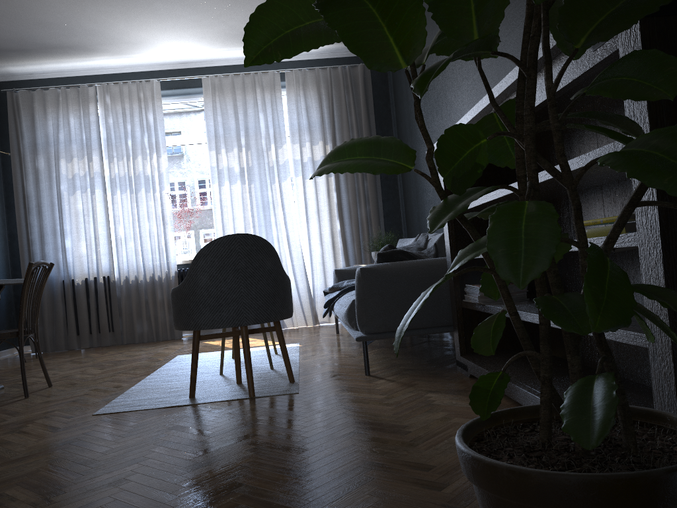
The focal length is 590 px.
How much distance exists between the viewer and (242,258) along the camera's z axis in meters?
2.87

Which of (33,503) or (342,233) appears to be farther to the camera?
(342,233)

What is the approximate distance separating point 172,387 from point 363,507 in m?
2.17

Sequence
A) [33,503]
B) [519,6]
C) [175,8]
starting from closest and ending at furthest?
1. [33,503]
2. [519,6]
3. [175,8]

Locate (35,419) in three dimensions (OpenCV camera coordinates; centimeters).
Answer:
(-148, 76, 286)

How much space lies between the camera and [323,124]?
6338 mm

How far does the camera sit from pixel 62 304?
619cm

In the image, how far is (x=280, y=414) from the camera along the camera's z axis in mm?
2495

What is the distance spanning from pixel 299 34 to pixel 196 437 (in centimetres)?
164

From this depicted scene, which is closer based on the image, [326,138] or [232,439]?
[232,439]

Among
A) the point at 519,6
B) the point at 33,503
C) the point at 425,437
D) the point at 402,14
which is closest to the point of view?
the point at 402,14

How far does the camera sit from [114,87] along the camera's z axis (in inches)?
246

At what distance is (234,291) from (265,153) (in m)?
3.70

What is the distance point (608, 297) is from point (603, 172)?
1198mm

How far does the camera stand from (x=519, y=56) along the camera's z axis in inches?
116

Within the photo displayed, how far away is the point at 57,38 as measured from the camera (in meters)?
5.52

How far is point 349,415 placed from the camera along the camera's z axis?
2.36 metres

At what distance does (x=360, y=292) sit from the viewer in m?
3.16

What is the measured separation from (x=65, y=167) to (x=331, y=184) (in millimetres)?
2836

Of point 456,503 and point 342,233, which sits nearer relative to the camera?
point 456,503

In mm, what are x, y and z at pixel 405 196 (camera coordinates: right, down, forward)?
(719, -713, 6282)

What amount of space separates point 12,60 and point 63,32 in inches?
36.3

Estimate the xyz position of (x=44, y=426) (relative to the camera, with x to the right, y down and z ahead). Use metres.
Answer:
(-1.35, 0.75, 2.70)
